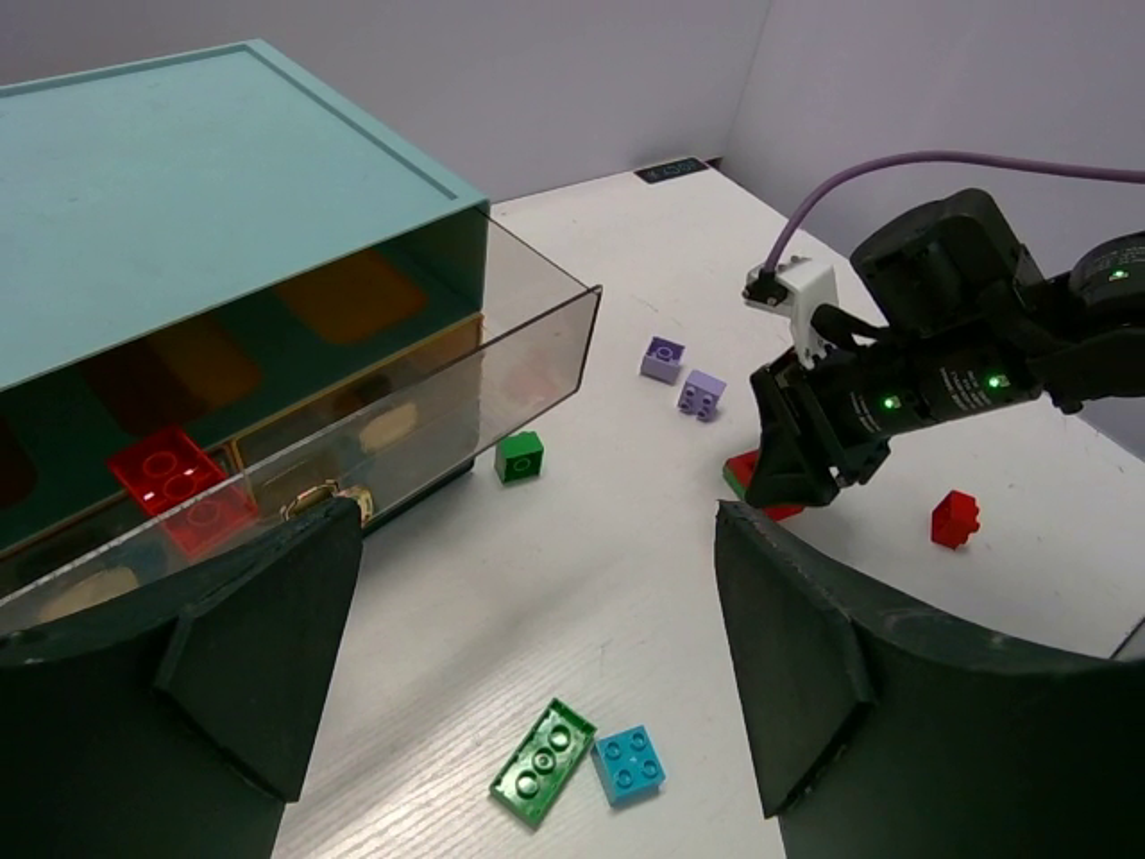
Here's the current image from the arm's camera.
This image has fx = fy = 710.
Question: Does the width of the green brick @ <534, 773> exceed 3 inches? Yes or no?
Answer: no

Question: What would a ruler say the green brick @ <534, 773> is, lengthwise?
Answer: roughly 2.6 inches

